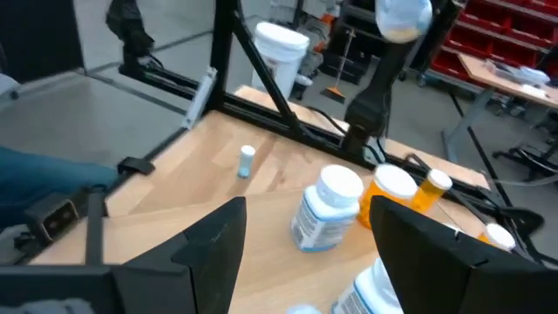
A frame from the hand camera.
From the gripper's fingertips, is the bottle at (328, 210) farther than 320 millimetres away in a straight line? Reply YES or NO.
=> NO
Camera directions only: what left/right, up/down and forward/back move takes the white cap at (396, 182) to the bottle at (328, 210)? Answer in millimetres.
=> 79 to the left / 20 down / 48 back
